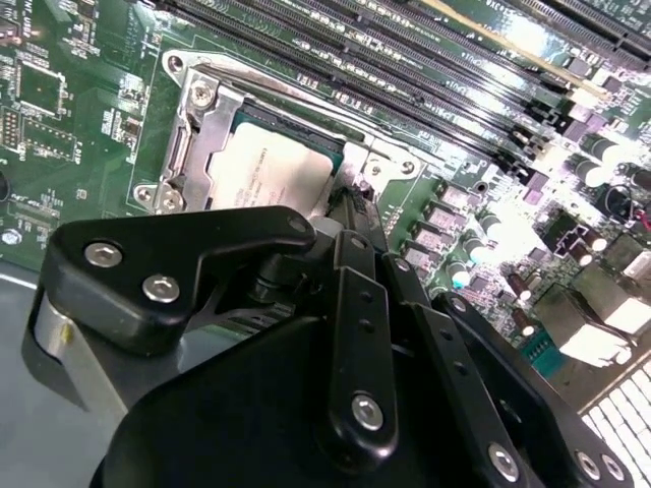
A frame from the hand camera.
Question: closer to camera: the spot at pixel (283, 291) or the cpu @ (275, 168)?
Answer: the spot at pixel (283, 291)

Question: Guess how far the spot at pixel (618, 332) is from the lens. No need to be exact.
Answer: 17 cm

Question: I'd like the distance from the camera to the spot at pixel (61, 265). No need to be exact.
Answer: 7 cm

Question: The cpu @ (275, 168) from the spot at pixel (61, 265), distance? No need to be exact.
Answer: 10 cm

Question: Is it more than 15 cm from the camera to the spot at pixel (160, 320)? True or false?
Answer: false

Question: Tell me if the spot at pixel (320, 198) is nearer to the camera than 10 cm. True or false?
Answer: false

